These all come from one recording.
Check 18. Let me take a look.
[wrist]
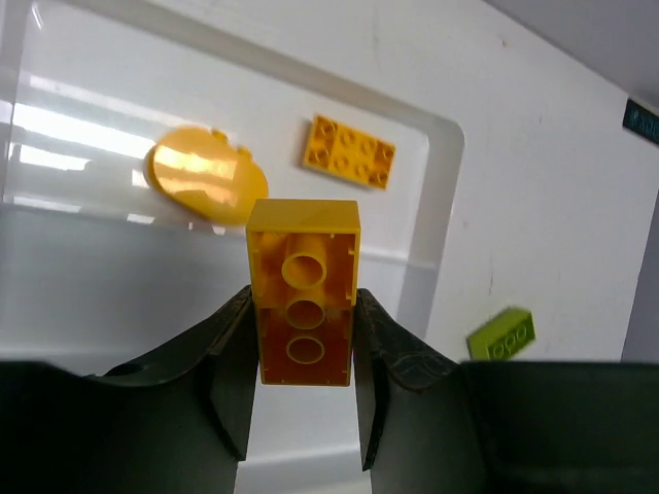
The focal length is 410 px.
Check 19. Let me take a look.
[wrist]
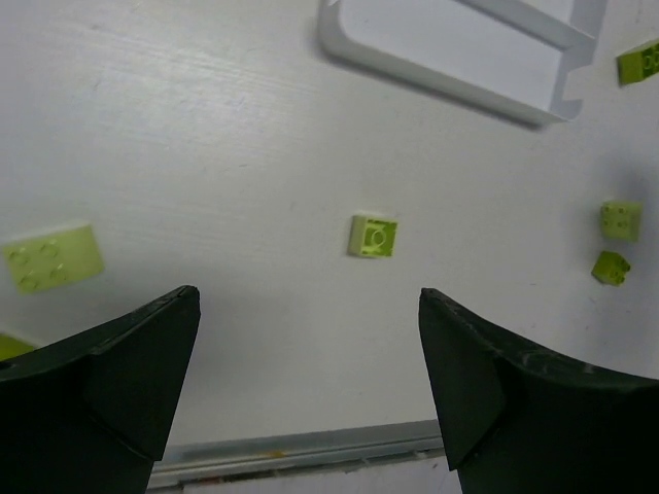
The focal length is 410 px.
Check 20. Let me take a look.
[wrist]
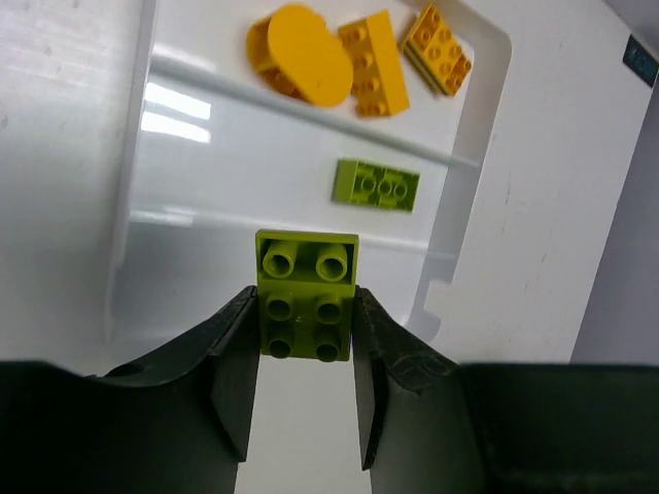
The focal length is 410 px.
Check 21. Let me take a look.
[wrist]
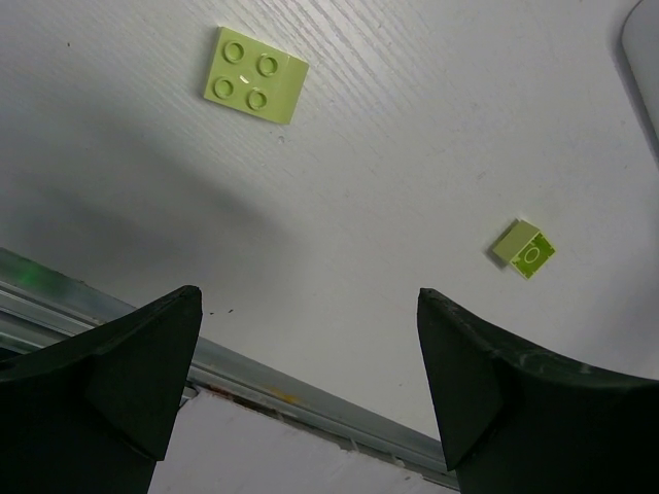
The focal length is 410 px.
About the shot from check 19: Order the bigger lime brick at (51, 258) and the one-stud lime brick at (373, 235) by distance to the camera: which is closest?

Looks like the bigger lime brick.

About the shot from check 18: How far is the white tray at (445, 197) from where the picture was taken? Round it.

About 0.29 m from the camera.

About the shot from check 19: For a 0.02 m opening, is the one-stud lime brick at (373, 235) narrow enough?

no

